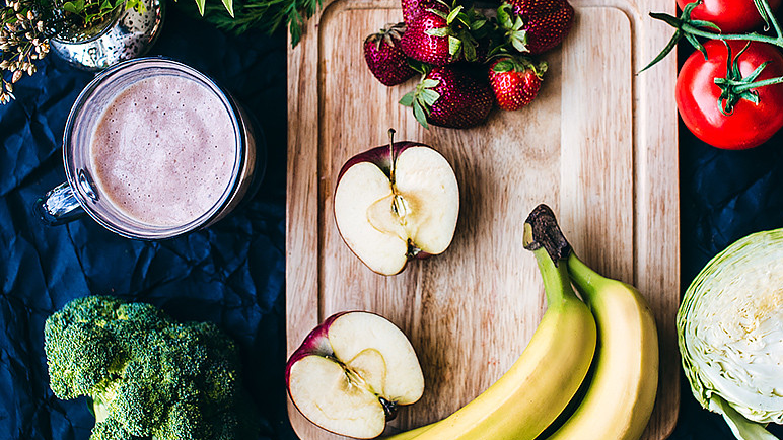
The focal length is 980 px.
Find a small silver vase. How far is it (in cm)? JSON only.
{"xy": [118, 24], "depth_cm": 54.1}
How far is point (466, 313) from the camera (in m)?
0.569
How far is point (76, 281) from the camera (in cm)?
58.9
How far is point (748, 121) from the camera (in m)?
0.539
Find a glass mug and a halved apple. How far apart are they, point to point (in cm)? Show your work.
Glass mug: pixel (153, 151), depth ≈ 52.0 cm
Halved apple: pixel (354, 374), depth ≈ 55.2 cm
Offset in the image plane ≈ 16.2 cm
Depth offset = 55.2 − 52.0 = 3.2 cm
Distance = √(offset in the image plane² + depth offset²) = √(16.2² + 3.2²) = 16.5 cm
